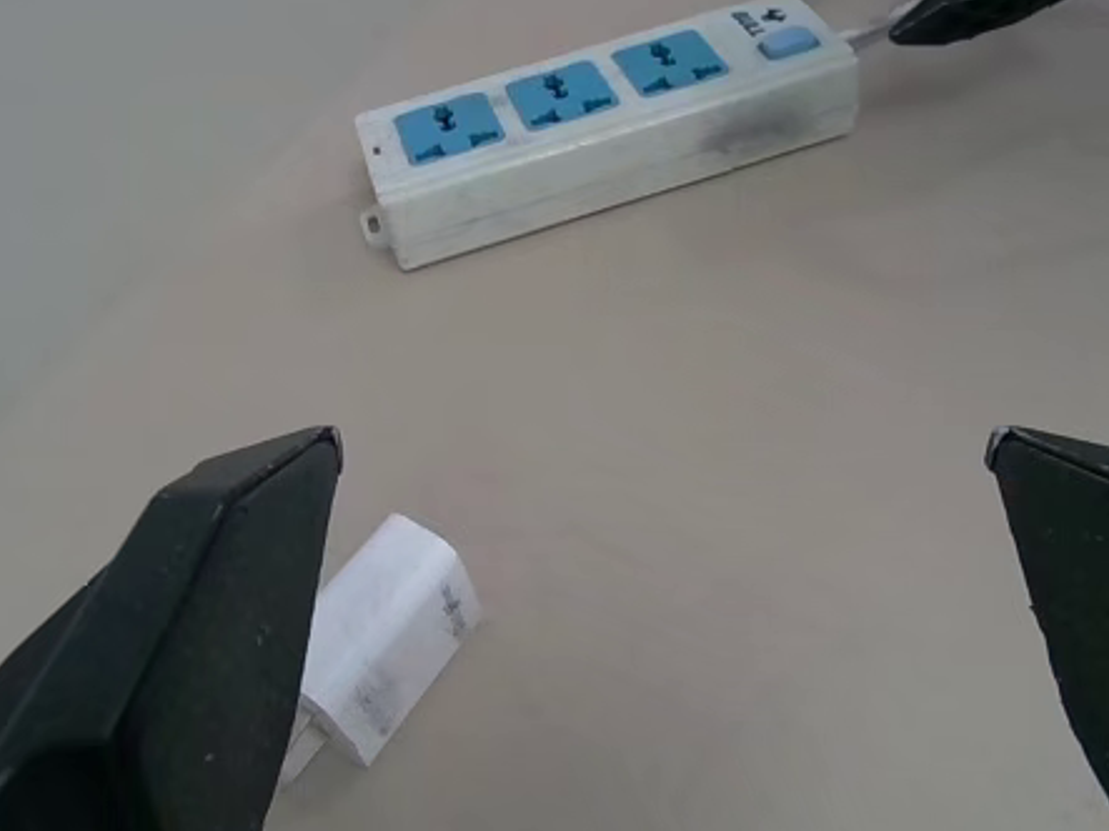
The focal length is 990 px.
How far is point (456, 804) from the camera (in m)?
0.218
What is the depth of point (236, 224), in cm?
36.6
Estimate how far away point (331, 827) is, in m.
0.218
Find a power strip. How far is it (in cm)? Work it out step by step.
Position in the image: (499, 158)
Edge pixels: (376, 194), (854, 53)
Size in the image = √((854 - 376)² + (194 - 53)²) = 498 px
True size ≈ 16.9 cm
Distance from the camera = focal length · true size / size in the image = 990 · 16.9 / 498 = 33.6 cm
